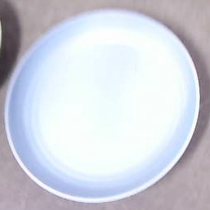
Q: Are the camera and the blue plate at (103,102) separated by more than 80 cm?
A: No.
Q: i need the depth for point (127,91)
Roughly is fine.
A: The z-distance from the camera to point (127,91) is 38 cm.
Q: Tell me the distance from the camera to point (11,37). Roughly is fine.
A: Judging by eye, point (11,37) is 45 cm from the camera.
Q: Estimate, in the real 3D scene, the distance from point (70,100) to the blue plate at (103,102). Roughly is fine.
A: The distance from point (70,100) to the blue plate at (103,102) is 4 cm.
Q: how far is point (127,91) from point (74,109) in real life
Roughly is fine.
A: Taking depth into account, point (74,109) and point (127,91) are 6 cm apart.
Q: If I'm looking through this camera, how far away is point (70,100)? Roughly is fine.
A: Point (70,100) has a depth from the camera of 40 cm.
Q: Point (166,141) closer than 90 cm to the lens?
A: Yes.
Q: How far from the camera would you say point (88,12) is? Roughly is fine.
A: The range from the camera to point (88,12) is 43 cm.
